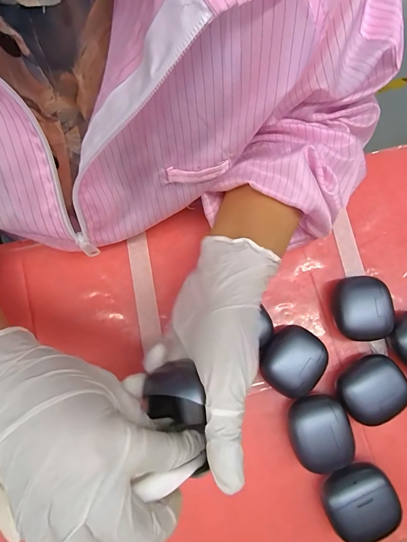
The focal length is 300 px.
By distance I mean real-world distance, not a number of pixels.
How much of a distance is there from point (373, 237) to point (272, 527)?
278 mm

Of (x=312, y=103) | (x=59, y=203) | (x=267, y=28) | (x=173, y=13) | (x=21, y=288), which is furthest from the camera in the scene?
(x=21, y=288)

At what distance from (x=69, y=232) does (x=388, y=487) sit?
0.313 meters

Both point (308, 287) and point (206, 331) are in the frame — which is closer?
point (206, 331)

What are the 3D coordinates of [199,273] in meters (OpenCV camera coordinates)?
(-0.003, 0.002, 0.201)

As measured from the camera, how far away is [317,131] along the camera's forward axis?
0.235m

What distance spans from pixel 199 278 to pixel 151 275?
0.107m

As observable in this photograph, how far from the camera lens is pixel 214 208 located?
255 mm

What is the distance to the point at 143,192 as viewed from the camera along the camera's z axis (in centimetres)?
22.5

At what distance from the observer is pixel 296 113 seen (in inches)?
9.45

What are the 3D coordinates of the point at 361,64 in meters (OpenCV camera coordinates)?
(0.114, -0.149, 0.218)

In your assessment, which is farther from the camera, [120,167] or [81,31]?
[120,167]

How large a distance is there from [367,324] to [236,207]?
0.502ft

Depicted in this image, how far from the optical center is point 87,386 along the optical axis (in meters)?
0.172

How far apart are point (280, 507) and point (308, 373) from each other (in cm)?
11.9

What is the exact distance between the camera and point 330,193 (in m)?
0.227

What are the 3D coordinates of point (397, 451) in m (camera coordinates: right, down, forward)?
(0.168, 0.156, 0.261)

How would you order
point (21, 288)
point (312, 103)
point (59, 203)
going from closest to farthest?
point (59, 203), point (312, 103), point (21, 288)

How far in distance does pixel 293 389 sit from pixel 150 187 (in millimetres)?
198

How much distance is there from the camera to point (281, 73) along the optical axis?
0.156 metres

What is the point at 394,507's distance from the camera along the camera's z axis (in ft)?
0.763

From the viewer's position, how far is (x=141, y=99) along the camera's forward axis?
139 millimetres

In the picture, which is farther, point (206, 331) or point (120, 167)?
point (120, 167)
